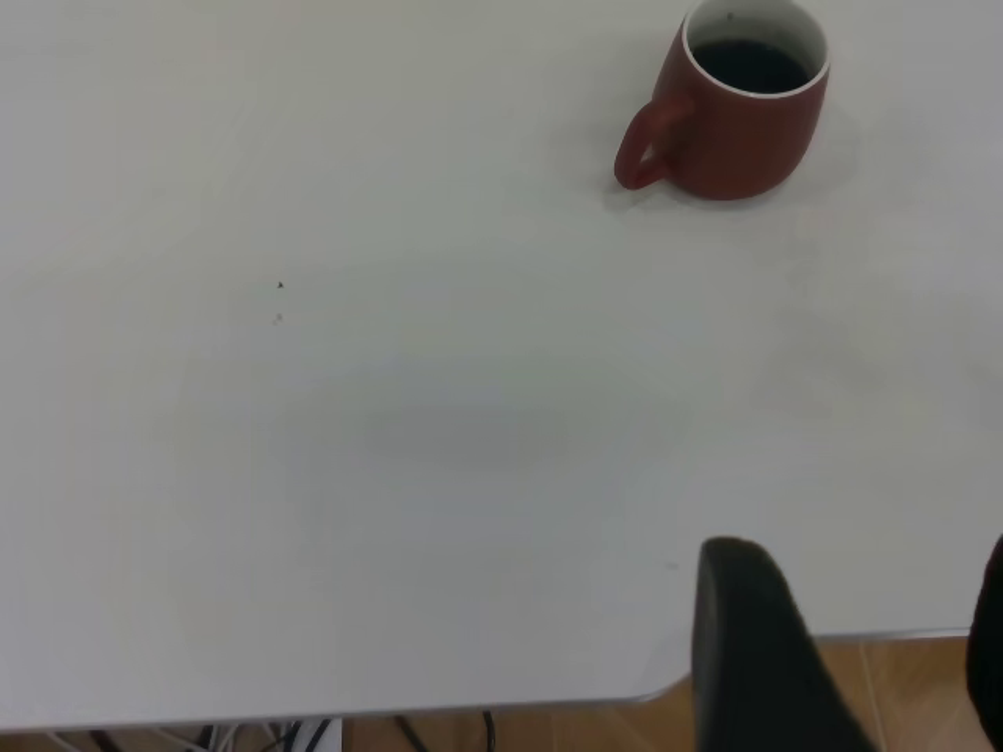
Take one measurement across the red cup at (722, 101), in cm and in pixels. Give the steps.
Actual size ≈ 9.2 cm
Edge pixels: (662, 71), (806, 145)
Size in pixels = √((806 − 662)² + (145 − 71)²) = 162 px
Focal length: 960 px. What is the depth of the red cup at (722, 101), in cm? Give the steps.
Distance from the camera = focal length × actual size / size in pixels = 960 × 9.2 / 162 = 54.5 cm
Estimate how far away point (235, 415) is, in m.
0.52
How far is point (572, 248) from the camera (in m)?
0.57
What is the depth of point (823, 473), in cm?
50.8
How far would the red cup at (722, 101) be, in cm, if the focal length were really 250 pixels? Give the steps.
Distance from the camera = focal length × actual size / size in pixels = 250 × 9.2 / 162 = 14.2 cm
